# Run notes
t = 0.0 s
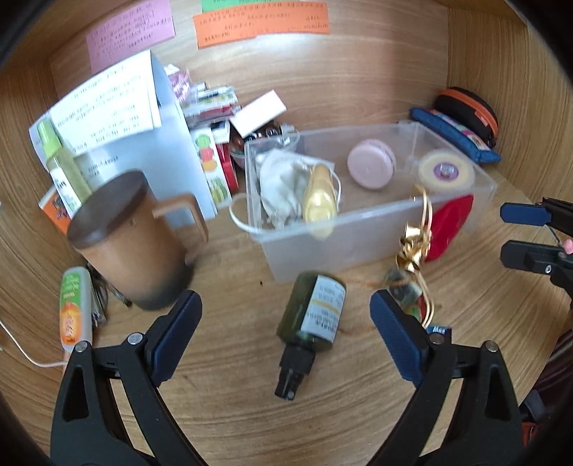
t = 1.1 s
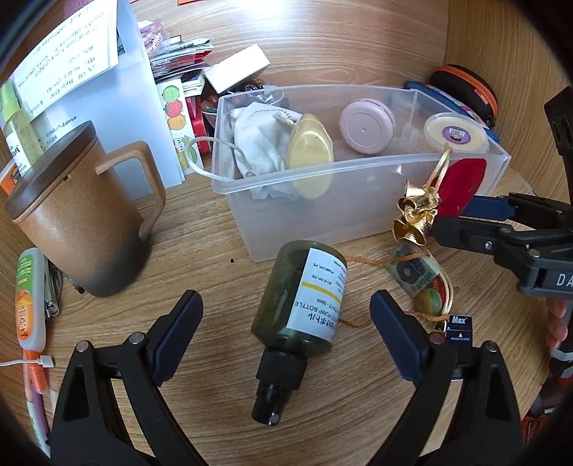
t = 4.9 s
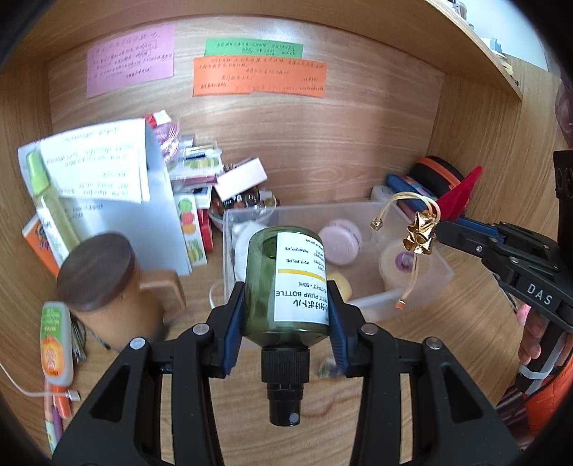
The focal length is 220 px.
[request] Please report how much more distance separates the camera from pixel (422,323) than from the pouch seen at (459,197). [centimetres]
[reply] 10.8
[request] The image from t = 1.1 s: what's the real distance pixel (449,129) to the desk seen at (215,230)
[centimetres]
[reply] 23.2
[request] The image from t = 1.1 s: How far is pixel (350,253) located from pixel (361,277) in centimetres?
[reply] 2.0
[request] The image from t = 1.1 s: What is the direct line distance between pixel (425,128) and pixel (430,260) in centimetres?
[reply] 12.3
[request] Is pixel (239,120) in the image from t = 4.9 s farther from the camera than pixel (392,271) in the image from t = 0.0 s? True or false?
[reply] True.
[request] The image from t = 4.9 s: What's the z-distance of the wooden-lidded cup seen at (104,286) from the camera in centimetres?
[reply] 11.9
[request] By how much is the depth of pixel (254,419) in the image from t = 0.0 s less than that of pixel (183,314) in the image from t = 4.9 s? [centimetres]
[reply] 11.3
